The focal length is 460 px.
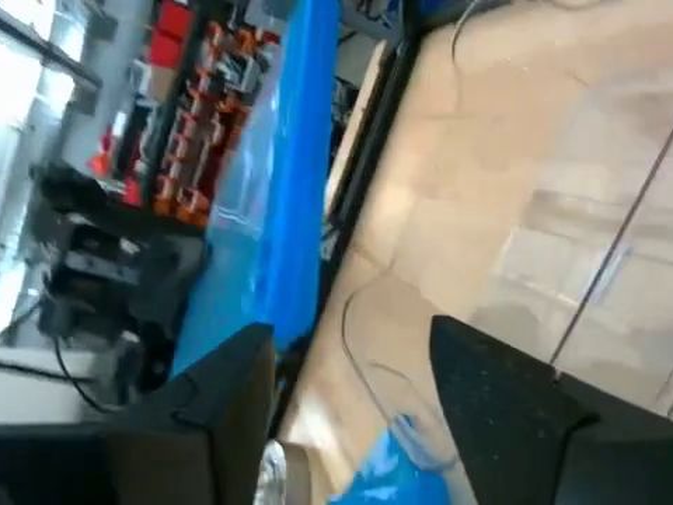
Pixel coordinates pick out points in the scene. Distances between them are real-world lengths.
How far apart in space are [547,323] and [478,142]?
19.8cm

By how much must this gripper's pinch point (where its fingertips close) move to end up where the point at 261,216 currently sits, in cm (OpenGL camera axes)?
(-3.3, 3.3, -6.3)

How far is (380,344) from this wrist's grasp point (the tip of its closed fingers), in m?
0.391

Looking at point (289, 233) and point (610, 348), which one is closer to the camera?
point (289, 233)

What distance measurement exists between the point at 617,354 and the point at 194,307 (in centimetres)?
24.8

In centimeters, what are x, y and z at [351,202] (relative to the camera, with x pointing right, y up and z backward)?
(2.0, 7.0, -64.5)

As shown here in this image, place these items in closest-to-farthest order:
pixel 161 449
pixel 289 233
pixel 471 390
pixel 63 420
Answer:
pixel 161 449
pixel 471 390
pixel 289 233
pixel 63 420

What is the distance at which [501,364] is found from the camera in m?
0.080

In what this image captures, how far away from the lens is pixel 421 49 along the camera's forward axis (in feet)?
2.026

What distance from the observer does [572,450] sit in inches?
2.35

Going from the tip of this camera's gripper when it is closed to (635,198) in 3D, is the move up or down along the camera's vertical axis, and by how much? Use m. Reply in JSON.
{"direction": "up", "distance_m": 0.051}

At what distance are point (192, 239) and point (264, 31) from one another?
2153 mm

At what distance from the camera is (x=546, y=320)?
1.010ft

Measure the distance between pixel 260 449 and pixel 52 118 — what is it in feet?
14.831

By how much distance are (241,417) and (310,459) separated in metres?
0.544

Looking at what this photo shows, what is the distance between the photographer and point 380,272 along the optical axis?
537mm

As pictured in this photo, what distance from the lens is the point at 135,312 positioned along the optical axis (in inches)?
11.62

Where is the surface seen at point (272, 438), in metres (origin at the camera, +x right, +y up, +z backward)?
(-0.099, -0.286, -0.691)

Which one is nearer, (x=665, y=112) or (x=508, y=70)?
(x=665, y=112)

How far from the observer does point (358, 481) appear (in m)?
0.413

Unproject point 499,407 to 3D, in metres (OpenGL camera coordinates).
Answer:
(0.027, -0.026, -0.077)

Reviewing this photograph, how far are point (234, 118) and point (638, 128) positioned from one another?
214.6 cm

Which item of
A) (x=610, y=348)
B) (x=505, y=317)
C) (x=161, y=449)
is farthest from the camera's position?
(x=505, y=317)

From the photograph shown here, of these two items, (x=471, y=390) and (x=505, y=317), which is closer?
(x=471, y=390)

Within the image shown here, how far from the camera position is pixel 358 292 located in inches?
22.70

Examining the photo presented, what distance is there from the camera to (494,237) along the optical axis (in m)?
0.379

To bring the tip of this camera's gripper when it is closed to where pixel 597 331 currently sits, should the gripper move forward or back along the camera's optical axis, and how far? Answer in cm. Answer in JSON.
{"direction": "forward", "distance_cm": 16.4}
